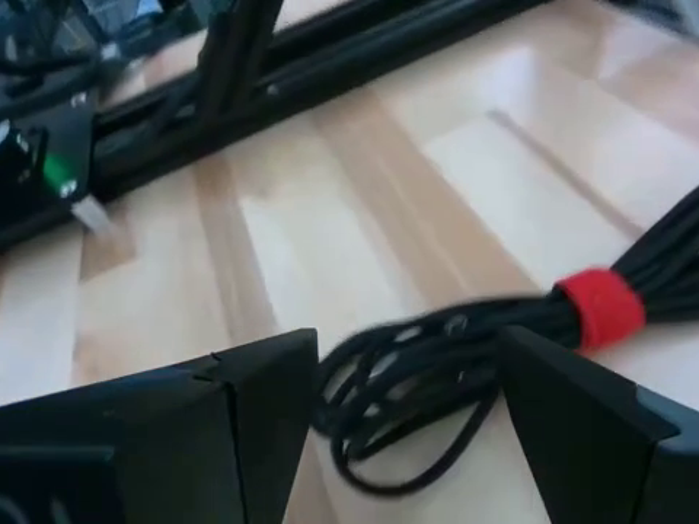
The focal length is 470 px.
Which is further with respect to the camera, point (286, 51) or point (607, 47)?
point (286, 51)

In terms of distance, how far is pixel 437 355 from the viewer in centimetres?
13.2

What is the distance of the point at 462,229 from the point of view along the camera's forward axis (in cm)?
18.4

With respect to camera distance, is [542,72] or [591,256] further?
[542,72]

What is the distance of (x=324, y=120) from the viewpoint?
0.262m

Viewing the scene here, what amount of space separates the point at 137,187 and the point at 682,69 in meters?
0.281

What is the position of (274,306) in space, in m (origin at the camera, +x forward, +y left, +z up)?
(0.186, 0.029, -0.018)

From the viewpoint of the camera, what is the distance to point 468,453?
0.131m

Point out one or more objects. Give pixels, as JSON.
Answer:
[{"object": "red tie", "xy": [597, 309]}]

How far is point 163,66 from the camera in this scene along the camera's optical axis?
1.217ft

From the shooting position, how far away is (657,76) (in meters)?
0.208

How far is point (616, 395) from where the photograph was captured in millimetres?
68

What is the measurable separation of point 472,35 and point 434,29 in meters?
0.024

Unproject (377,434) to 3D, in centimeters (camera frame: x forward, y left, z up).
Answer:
(13.6, -0.8, -5.0)

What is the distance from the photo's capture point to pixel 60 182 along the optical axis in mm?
250

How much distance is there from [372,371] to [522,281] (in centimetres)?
6.1

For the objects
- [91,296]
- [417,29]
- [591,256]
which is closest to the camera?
[591,256]

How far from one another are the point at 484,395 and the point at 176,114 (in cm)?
22.3
